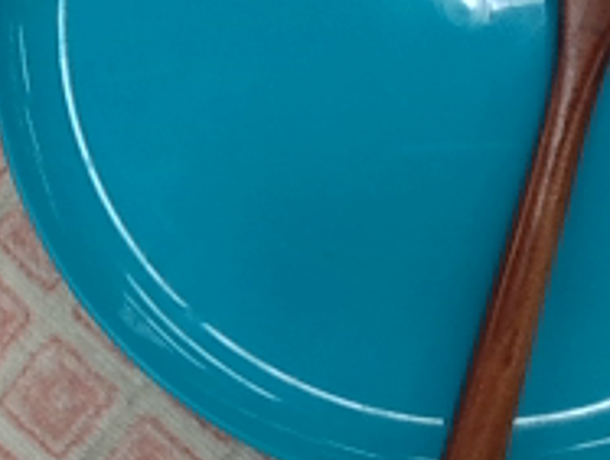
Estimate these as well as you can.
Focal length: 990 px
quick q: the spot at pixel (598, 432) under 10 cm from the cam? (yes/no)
No
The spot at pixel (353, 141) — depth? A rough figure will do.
18 cm
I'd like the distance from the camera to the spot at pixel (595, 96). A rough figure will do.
17 cm
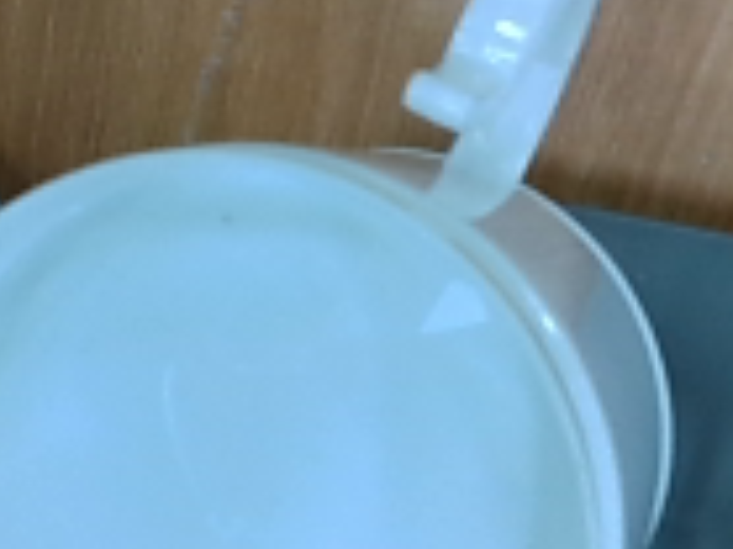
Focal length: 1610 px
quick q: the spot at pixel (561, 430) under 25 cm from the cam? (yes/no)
Yes
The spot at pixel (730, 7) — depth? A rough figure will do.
26 cm
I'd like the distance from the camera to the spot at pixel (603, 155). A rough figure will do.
27 cm
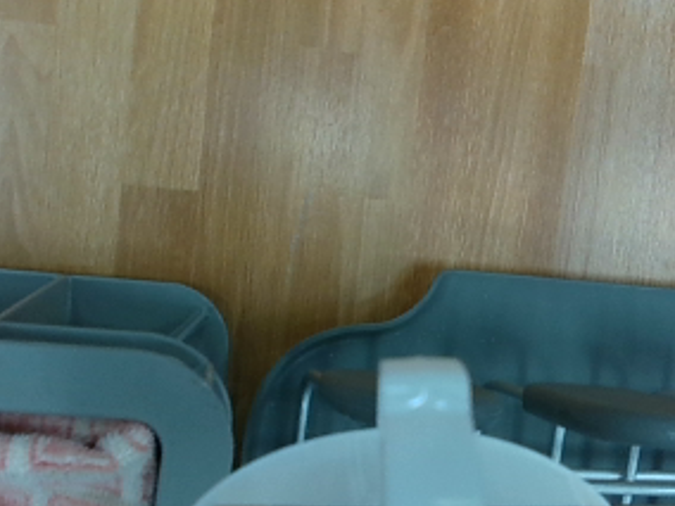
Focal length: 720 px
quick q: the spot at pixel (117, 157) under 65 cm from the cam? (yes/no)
Yes
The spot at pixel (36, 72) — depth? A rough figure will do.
26 cm
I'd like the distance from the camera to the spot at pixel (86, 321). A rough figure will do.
26 cm
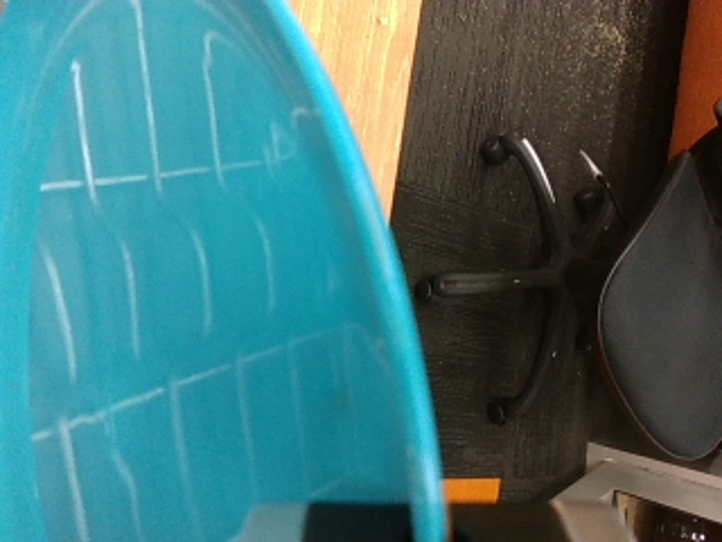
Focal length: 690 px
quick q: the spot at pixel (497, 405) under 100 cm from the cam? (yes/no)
No
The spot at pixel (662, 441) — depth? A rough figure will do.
121 cm
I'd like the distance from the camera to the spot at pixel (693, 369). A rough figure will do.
125 cm
